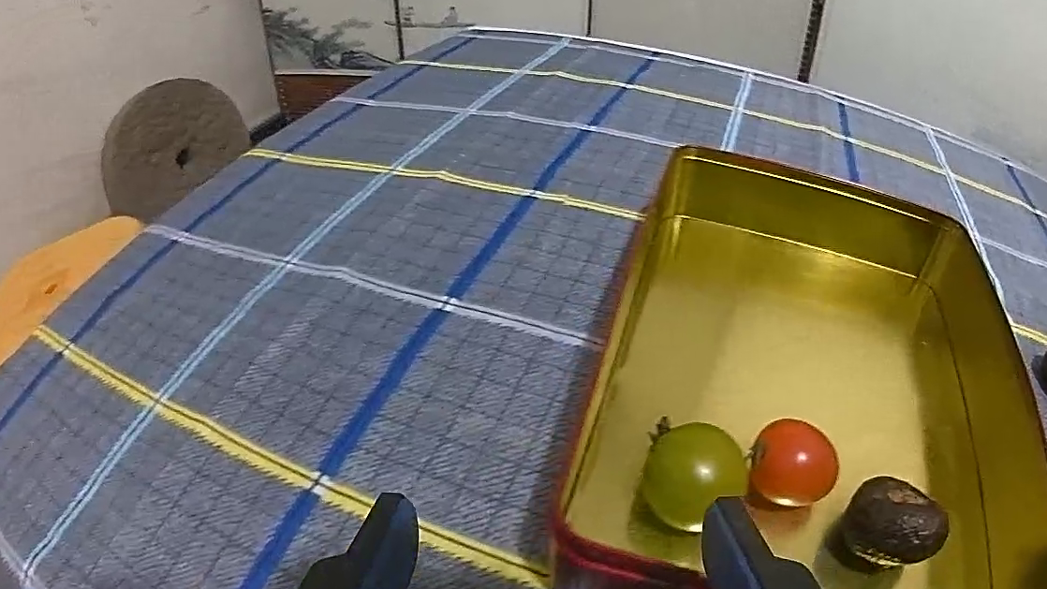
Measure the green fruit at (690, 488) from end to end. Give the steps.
True span ≈ 3.6 cm
Endpoints: (676, 529), (713, 425)
Apparent span = √((713 − 676)² + (529 − 425)²) = 110 px
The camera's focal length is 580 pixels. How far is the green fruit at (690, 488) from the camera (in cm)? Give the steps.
Distance from the camera = focal length × true span ÷ apparent span = 580 × 3.6 ÷ 110 = 19.0 cm
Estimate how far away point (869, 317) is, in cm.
27.4
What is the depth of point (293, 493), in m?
0.200
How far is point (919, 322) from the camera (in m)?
0.273
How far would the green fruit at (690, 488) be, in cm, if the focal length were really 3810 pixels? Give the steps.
Distance from the camera = focal length × true span ÷ apparent span = 3810 × 3.6 ÷ 110 = 124.7 cm
